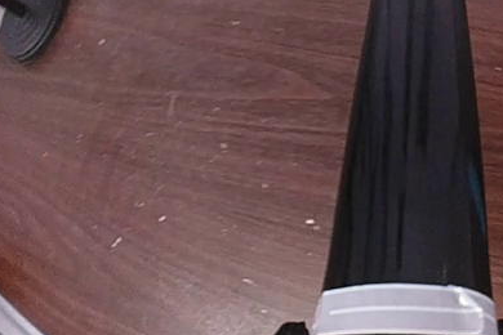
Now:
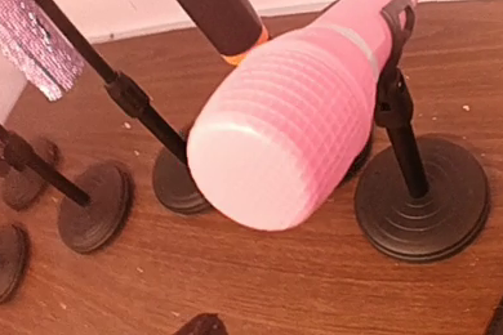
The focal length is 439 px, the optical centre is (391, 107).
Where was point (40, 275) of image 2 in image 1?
[78, 18]
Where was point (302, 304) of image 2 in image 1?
hidden
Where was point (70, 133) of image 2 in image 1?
out of view
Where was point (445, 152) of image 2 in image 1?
out of view
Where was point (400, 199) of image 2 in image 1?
out of view
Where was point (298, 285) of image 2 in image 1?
out of view
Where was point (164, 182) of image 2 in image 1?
out of view
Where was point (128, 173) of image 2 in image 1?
out of view
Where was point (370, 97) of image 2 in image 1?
out of view
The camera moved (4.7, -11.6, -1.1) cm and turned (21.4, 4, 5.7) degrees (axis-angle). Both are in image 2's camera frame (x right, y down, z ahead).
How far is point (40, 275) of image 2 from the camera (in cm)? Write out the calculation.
In image 1: (78, 18)
Lens distortion: too large to triangulate
Depth by eye ≈ 36.8 cm
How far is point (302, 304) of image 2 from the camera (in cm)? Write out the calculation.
In image 1: hidden, so can't triangulate
Depth by eye ≈ 32.2 cm
